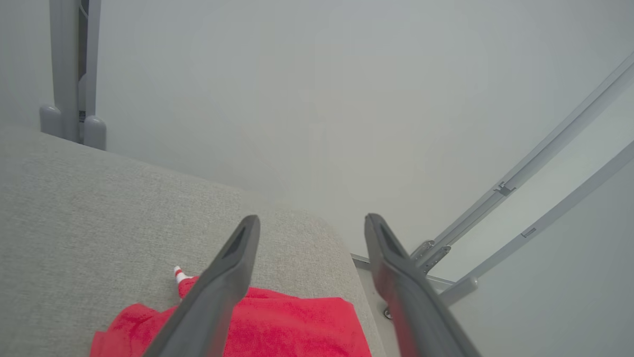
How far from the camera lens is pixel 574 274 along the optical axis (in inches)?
23.02

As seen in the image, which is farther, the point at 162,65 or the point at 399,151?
the point at 399,151

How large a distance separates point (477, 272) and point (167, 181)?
2.807 feet

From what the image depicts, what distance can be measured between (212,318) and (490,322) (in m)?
0.893

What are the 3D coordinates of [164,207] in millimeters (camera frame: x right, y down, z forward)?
(-174, 33, 290)

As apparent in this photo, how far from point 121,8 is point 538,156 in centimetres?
101.6

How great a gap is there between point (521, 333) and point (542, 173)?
1.380 ft

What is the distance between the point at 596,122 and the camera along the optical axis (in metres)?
0.638

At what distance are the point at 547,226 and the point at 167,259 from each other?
833 millimetres

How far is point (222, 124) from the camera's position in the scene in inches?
23.18

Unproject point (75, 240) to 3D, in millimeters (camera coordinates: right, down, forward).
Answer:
(-207, 53, 210)

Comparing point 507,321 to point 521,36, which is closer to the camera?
point 521,36

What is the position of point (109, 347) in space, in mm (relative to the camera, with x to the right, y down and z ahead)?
(-129, 105, 151)

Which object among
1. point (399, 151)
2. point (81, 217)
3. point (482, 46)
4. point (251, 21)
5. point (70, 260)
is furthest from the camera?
point (399, 151)

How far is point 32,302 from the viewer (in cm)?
16.4

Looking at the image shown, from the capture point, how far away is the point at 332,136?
63.1 cm

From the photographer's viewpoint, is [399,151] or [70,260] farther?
[399,151]

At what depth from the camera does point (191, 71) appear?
1.688 ft

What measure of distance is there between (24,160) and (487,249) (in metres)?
1.009

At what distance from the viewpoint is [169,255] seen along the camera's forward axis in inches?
9.66

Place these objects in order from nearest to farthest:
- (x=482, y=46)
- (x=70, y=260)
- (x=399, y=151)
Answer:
(x=70, y=260) → (x=482, y=46) → (x=399, y=151)

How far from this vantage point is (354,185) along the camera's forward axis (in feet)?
2.379

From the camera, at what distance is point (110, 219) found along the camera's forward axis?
0.243m
